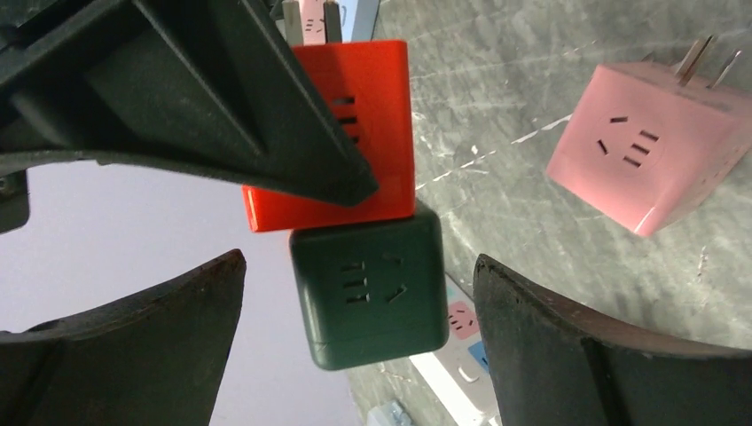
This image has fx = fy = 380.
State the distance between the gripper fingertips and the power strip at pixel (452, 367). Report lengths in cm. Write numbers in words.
Nineteen centimetres.

